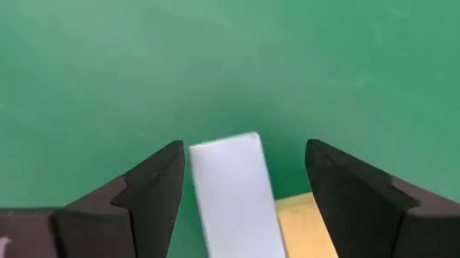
closer object to fingertips the pale block at (229, 188) vs the yellowish block at (307, 223): the pale block
